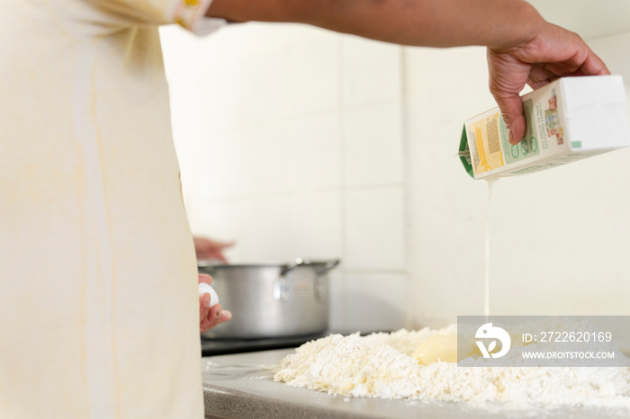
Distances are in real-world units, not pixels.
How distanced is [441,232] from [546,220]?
22 centimetres

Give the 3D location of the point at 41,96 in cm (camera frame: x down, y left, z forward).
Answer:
(-9, 22, 49)

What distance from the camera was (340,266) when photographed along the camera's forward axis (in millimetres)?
1421

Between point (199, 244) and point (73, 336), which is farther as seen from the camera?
point (199, 244)

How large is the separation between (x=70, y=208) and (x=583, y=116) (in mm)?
457

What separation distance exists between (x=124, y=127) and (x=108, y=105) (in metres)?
0.02

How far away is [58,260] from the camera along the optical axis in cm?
48

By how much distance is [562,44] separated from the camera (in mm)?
571

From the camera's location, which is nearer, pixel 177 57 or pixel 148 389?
pixel 148 389

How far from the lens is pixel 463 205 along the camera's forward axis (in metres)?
1.18

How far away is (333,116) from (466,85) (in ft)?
1.19

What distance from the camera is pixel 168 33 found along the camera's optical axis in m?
1.98

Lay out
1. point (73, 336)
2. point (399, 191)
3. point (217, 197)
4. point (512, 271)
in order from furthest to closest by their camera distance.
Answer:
point (217, 197)
point (399, 191)
point (512, 271)
point (73, 336)

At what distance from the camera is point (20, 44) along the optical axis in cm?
49

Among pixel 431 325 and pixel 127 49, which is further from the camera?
pixel 431 325

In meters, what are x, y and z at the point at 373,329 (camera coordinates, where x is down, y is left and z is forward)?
(0.26, -0.12, 1.33)

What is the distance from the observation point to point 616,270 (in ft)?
3.14

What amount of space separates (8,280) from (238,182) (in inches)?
47.2

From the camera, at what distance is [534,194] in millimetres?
1071

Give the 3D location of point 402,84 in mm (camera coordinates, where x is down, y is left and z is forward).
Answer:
(-268, -187, 1329)

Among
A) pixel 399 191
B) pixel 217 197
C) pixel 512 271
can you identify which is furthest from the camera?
pixel 217 197

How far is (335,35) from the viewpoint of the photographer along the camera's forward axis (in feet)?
4.83

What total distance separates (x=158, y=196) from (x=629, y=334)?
0.76 metres
